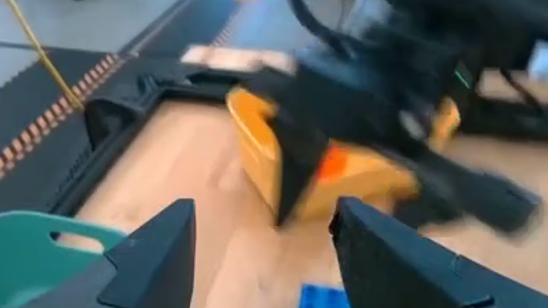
Need the farther of the surface at (389, 189) and the surface at (494, 83) from the camera.
A: the surface at (494, 83)
B: the surface at (389, 189)
A

Hey, which is nearer the camera, the surface at (274, 43) or the surface at (64, 147)?
A: the surface at (274, 43)
B: the surface at (64, 147)
B

Pick the farther one: the surface at (490, 182) or the surface at (415, 280).
A: the surface at (415, 280)
B: the surface at (490, 182)
B

How far away does the surface at (122, 38) sit from the point where this was shot?
A: 177.3 inches
B: 111.7 inches
B

How far would I have to move to get from the surface at (490, 182) to the surface at (122, 38) in a straight line?
A: 312.6 inches
B: 70.4 inches
C: 115.7 inches
D: 190.2 inches
C

